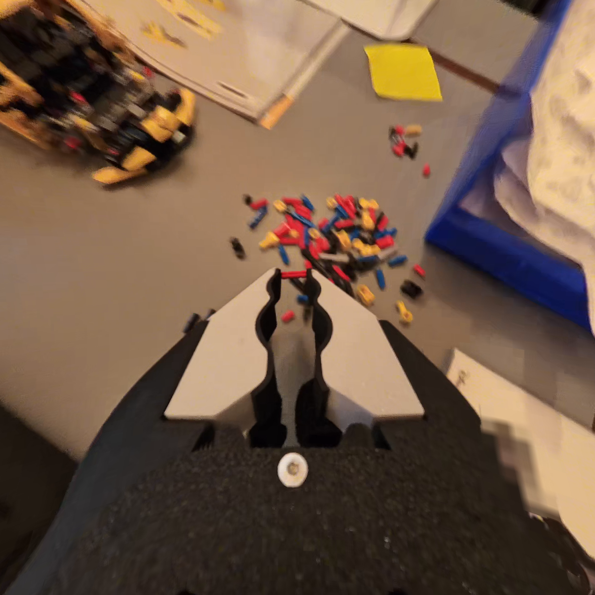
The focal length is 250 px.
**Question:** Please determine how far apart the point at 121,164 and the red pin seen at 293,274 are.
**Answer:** 17.6 centimetres

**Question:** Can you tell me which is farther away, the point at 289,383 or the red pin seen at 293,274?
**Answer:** the point at 289,383

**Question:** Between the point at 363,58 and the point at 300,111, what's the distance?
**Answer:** 11.5 centimetres

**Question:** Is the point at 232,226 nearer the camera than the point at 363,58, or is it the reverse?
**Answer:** the point at 232,226

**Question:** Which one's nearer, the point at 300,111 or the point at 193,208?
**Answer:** the point at 193,208

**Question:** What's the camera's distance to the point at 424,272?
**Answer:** 21.0 centimetres

